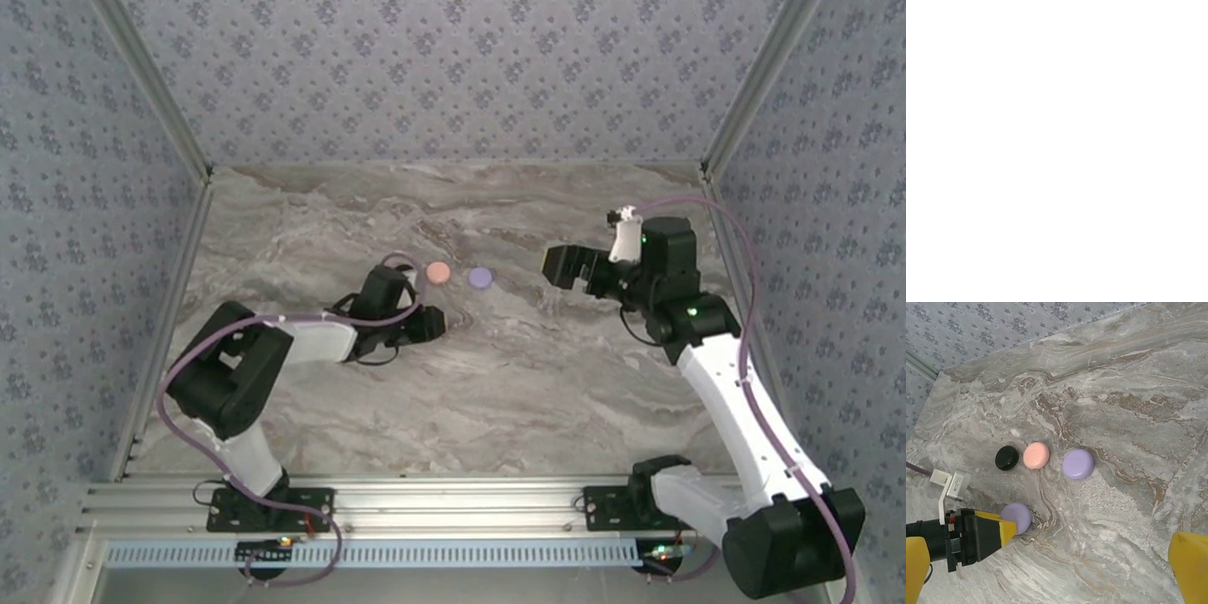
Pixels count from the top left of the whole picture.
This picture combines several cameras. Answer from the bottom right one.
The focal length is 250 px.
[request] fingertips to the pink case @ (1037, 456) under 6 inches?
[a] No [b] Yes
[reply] a
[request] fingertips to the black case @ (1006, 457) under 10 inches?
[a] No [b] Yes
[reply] a
